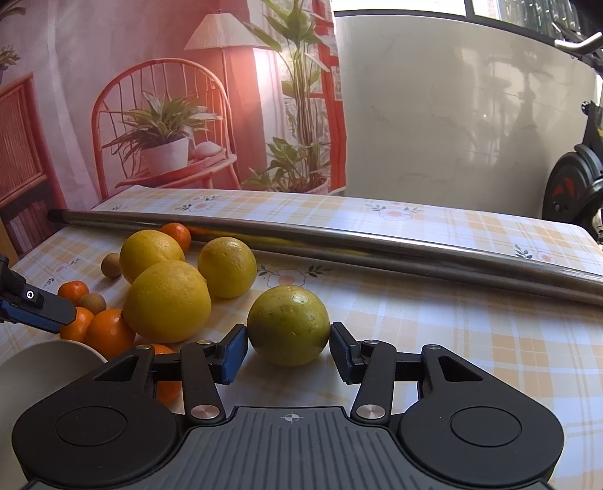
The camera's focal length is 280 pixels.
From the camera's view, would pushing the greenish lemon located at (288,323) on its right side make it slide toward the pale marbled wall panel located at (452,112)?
No
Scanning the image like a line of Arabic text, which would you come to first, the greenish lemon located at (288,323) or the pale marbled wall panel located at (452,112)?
The pale marbled wall panel
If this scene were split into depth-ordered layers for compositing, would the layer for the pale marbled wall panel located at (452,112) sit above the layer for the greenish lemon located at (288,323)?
No
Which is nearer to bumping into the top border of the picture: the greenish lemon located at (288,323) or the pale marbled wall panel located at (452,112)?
The pale marbled wall panel
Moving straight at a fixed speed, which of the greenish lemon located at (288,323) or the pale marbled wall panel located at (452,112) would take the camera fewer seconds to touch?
The greenish lemon
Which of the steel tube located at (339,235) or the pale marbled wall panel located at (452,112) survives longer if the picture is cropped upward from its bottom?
The pale marbled wall panel
